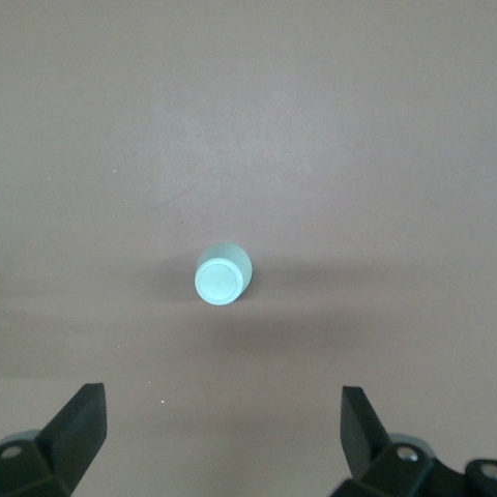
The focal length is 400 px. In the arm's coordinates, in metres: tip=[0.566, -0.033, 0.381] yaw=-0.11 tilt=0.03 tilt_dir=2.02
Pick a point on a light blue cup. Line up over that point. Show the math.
Light blue cup: pixel (223, 279)
Where the gripper would land: (247, 273)
Offset right in the image ≈ -0.027 m
Offset up in the image ≈ -0.001 m
Image right, in the arm's axes = (cos(yaw), sin(yaw)) = (cos(-0.11), sin(-0.11)) = (0.994, -0.110)
Image up, in the arm's axes = (-sin(yaw), cos(yaw)) = (0.110, 0.994)
Move = offset right · image right + offset up · image up = -0.027 · (0.994, -0.110) + (-0.001) · (0.110, 0.994) = (-0.027, 0.002) m
Target = tip + move = (0.566, -0.033) + (-0.027, 0.002) = (0.539, -0.031) m
Distance to move = √((-0.027)² + 0.002²) = 0.027 m
Lined up to begin with (within 0.02 m)? 0.027 ≥ 0.02, so no
